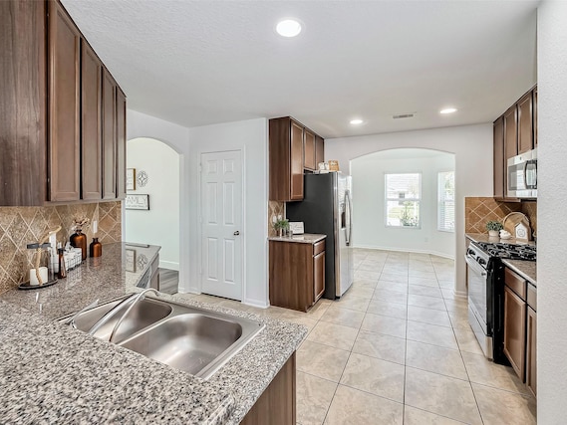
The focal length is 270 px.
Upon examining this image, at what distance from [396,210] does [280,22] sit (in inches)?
250

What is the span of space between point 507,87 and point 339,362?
2907 millimetres

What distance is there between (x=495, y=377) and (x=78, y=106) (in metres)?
3.38

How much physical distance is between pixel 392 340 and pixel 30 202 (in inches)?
115

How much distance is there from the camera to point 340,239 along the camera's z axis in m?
3.78

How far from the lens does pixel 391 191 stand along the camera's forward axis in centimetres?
709

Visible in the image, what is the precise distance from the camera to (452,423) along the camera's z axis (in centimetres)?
170

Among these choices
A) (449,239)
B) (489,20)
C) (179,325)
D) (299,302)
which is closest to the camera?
(179,325)

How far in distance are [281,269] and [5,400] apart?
313 centimetres

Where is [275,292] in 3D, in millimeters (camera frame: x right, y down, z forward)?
(-98, 1038, 3569)

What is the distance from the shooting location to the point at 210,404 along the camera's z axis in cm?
49

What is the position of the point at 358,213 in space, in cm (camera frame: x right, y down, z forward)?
(208, 3, 754)

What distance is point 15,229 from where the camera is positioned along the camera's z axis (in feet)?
5.16

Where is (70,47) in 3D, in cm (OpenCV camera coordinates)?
(-110, -86, 145)

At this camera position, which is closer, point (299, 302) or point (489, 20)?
point (489, 20)

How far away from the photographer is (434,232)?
6496mm

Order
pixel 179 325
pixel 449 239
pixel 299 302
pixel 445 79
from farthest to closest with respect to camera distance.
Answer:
pixel 449 239
pixel 299 302
pixel 445 79
pixel 179 325

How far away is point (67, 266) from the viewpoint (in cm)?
194

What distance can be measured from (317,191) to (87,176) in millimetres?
2731

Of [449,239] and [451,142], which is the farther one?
[449,239]

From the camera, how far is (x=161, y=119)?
11.8 ft

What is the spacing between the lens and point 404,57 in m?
1.96
